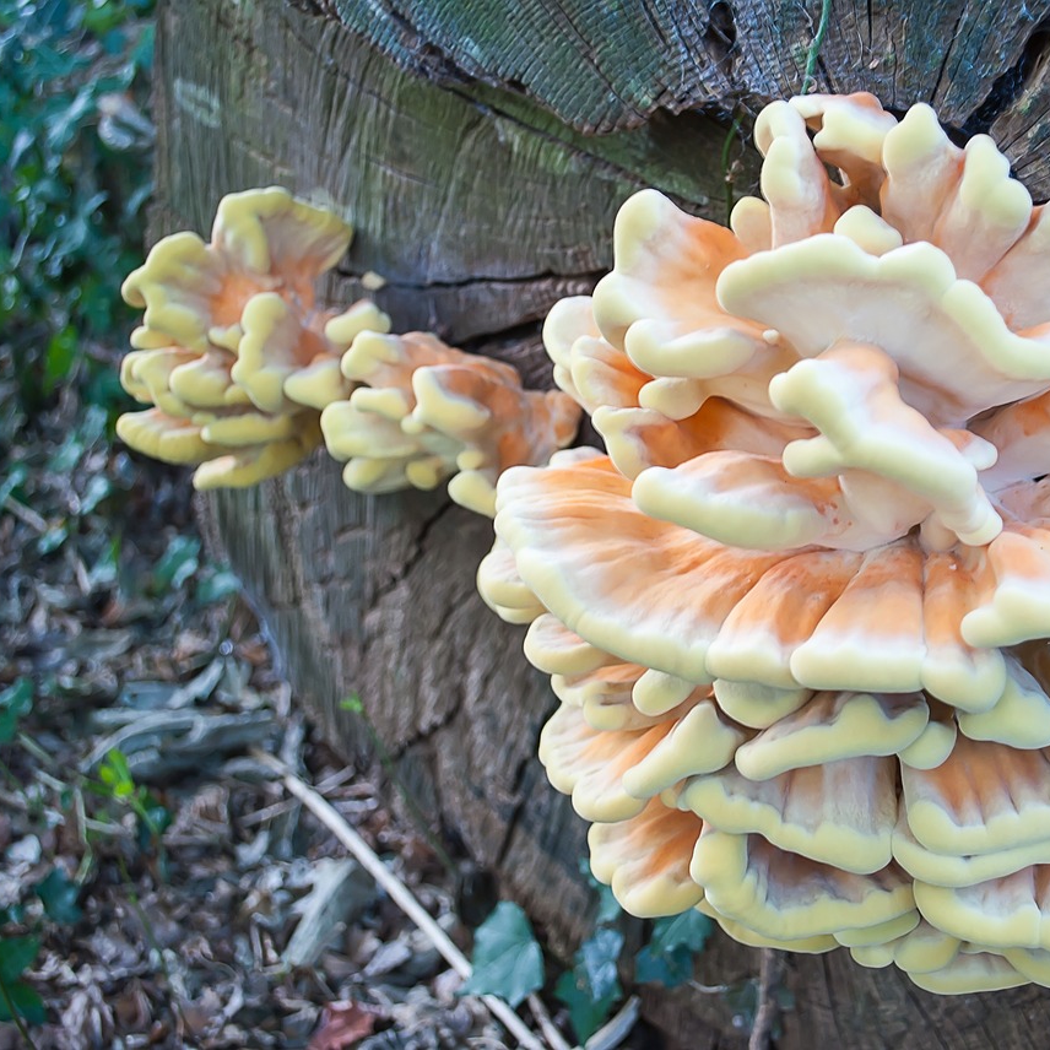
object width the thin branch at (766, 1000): 0.3 inches
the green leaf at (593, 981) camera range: 24.9 inches
